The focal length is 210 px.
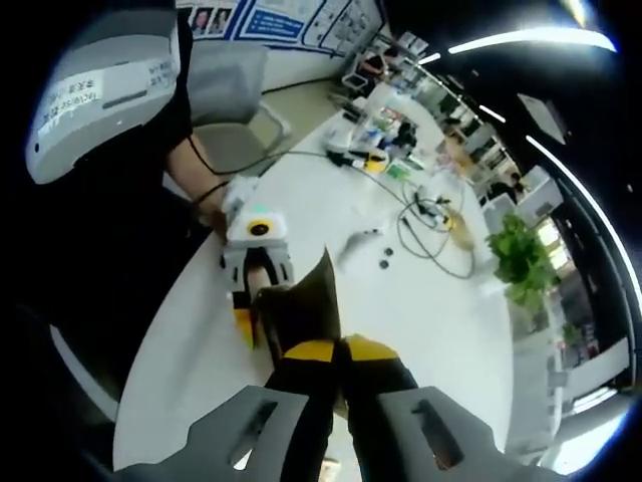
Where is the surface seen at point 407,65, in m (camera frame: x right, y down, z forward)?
(1.813, -4.516, 3.846)

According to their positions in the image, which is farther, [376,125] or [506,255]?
[376,125]

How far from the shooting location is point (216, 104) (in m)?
0.837

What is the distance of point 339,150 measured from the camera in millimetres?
601

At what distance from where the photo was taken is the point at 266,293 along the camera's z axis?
0.568 feet

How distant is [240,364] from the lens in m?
0.248

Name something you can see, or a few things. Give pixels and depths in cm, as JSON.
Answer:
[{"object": "desk", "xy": [401, 301], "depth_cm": 46.6}]

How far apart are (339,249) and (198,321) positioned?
0.312 metres

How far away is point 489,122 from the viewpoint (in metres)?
3.937

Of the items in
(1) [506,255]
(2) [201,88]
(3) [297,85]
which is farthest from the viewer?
(3) [297,85]

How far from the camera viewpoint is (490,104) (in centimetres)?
347.3

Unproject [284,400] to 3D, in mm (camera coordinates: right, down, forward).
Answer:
(-17, 50, 52)

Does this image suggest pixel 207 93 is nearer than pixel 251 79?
Yes

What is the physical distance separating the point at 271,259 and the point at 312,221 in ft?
0.649

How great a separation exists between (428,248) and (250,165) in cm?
87.1

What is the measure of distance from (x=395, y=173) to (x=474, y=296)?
0.560 metres

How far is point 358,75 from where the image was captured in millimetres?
2797

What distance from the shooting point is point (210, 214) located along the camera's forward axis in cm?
31.2
